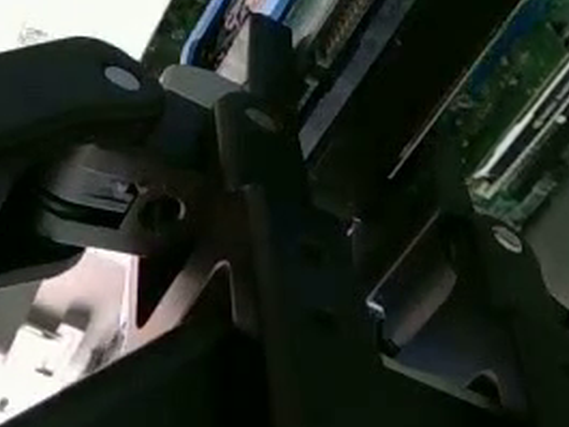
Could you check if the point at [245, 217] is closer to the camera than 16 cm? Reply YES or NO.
YES.
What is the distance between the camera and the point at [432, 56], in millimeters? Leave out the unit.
131
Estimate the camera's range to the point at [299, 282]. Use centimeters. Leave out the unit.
8.6
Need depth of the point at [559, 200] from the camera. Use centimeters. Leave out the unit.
50.2
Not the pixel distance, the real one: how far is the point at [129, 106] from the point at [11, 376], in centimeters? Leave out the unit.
57.6
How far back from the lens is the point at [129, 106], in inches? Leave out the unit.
4.1
